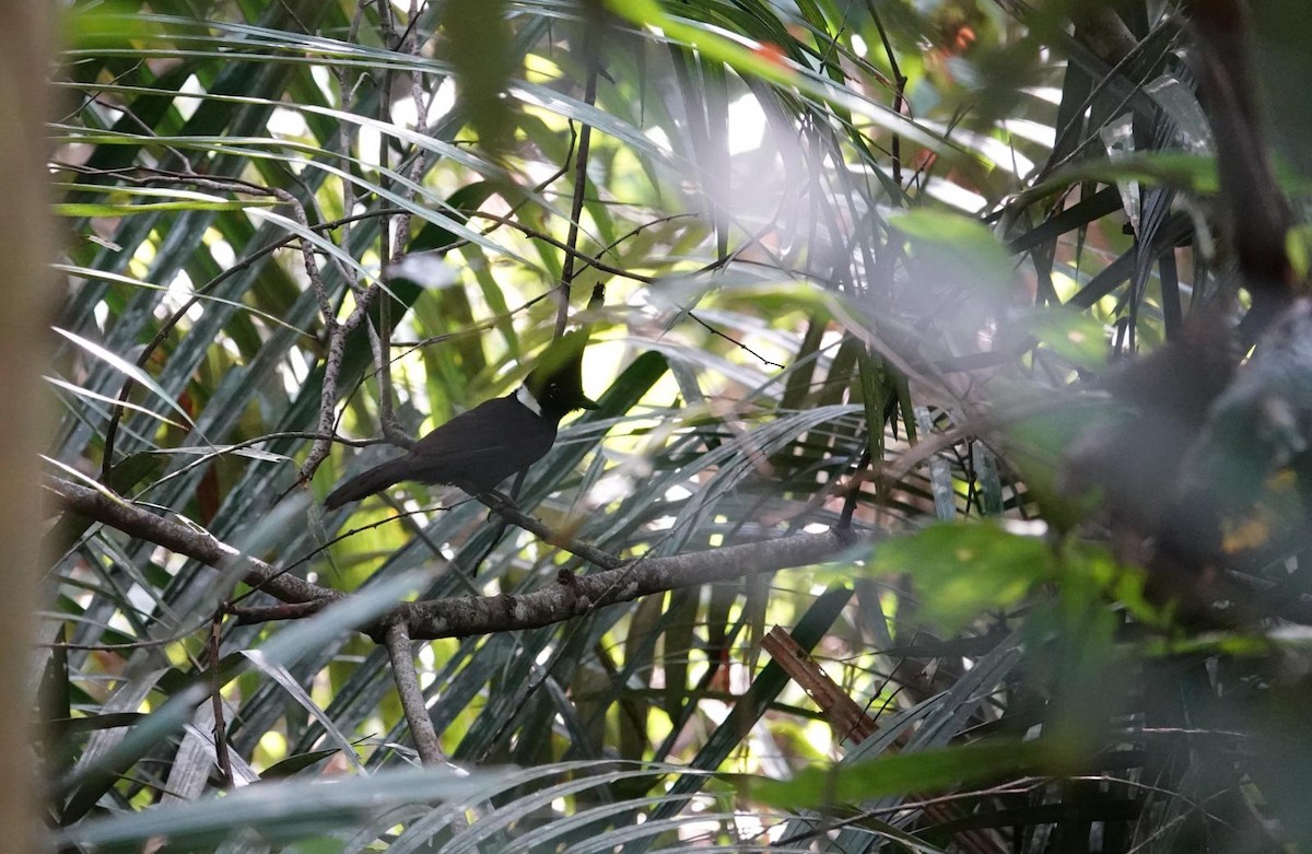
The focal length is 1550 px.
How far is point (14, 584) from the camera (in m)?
0.857
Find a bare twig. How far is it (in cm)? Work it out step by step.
Location: (412, 694)
Edges: (393, 623), (433, 763)
Apparent size = √((433 − 393)² + (763 − 623)²) = 146 px
Real size ≈ 13.8 cm
Distance from the camera = focal length × real size ÷ apparent size = 1550 × 13.8 ÷ 146 = 146.5 cm
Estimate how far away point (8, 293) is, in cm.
85.3
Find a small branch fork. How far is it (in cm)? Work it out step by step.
Location: (453, 609)
Edges: (46, 484), (853, 544)
Apparent size = √((853 − 46)² + (544 − 484)²) = 809 px
Real size ≈ 83.9 cm
Distance from the camera = focal length × real size ÷ apparent size = 1550 × 83.9 ÷ 809 = 160.7 cm
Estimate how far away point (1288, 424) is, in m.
0.965
